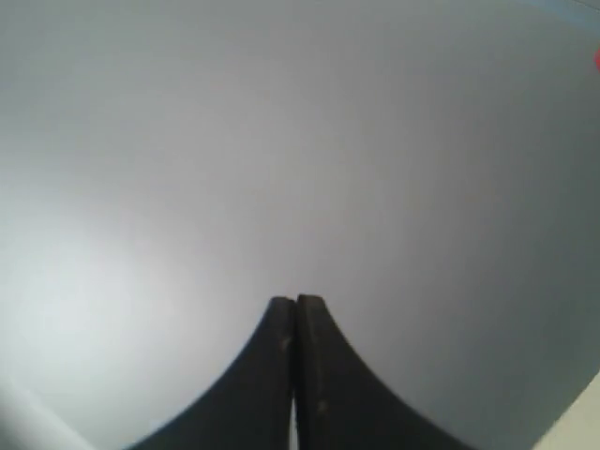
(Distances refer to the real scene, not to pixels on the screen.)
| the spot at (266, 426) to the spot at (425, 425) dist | 22 mm. |
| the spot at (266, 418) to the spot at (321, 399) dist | 10 mm. |
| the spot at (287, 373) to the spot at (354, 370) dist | 12 mm. |
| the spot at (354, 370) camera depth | 81 mm. |
